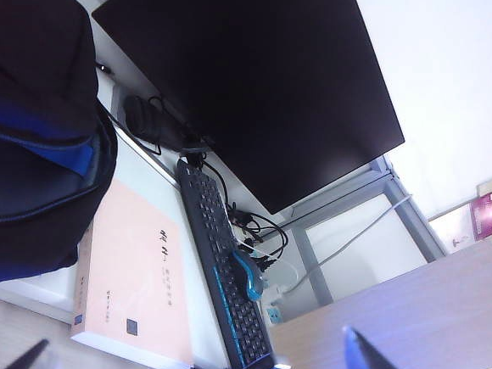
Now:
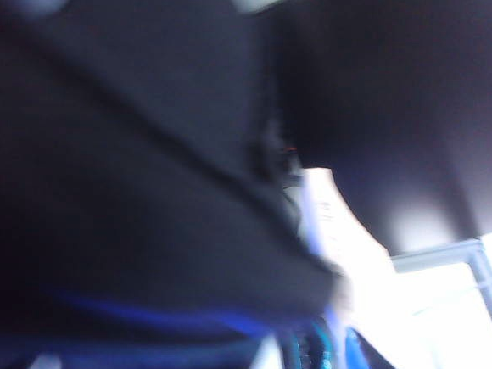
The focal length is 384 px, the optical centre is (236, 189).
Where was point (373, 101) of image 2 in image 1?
[230, 57]
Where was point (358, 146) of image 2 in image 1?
[235, 99]
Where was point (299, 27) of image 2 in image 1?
[145, 7]
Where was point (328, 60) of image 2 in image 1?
[180, 30]
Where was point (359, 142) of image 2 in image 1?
[234, 95]
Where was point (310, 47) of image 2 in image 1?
[160, 22]
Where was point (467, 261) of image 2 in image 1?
[383, 189]
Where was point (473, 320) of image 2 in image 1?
[397, 239]
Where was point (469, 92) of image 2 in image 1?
[300, 33]
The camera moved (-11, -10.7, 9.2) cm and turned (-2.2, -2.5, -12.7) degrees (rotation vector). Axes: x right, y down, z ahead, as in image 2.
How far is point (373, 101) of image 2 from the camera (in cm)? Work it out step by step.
In image 1: (230, 57)
Lens distortion: small
Corrected for the turn = (230, 57) rotated by (2.2, 2.5, 12.7) degrees = (278, 44)
Shift in x = 278 - 373 = -95 px
Pixels from centre = 278 - 236 = 42 px
Depth = (focal length * move right - pixels from centre * move ahead) / shift = (384 * (-11) - 42 * 9.2) / (-95) = (-4224 - 386.4) / (-95) = -4610.4 / (-95) = 48.5 cm
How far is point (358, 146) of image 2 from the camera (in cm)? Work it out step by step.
In image 1: (235, 99)
Lens distortion: small
Corrected for the turn = (235, 99) rotated by (2.2, 2.5, 12.7) degrees = (273, 87)
Shift in x = 273 - 358 = -85 px
Pixels from centre = 273 - 236 = 37 px
Depth = (focal length * move right - pixels from centre * move ahead) / shift = (384 * (-11) - 37 * 9.2) / (-85) = (-4224 - 340.4) / (-85) = -4564.4 / (-85) = 53.7 cm
